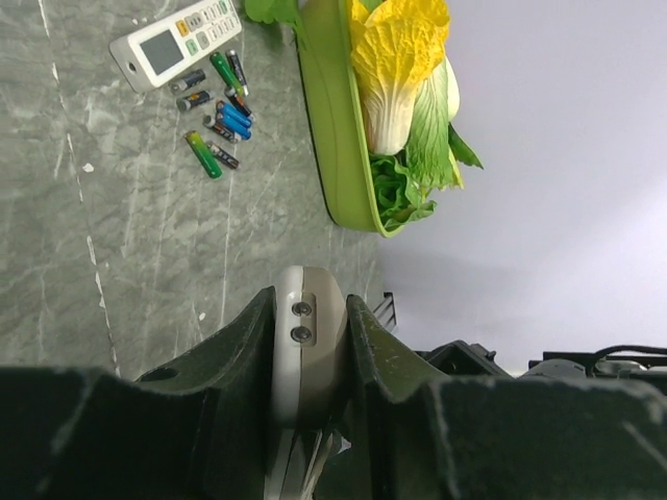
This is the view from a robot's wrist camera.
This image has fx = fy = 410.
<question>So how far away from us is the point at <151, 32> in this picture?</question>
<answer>28 cm.</answer>
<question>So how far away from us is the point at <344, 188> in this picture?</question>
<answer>55 cm.</answer>
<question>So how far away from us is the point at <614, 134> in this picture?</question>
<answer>66 cm.</answer>
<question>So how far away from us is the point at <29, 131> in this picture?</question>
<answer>22 cm.</answer>
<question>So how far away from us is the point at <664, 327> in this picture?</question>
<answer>69 cm.</answer>
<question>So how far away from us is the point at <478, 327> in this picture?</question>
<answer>80 cm.</answer>
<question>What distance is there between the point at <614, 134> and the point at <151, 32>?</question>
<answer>70 cm.</answer>
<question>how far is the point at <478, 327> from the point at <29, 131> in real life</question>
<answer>77 cm.</answer>
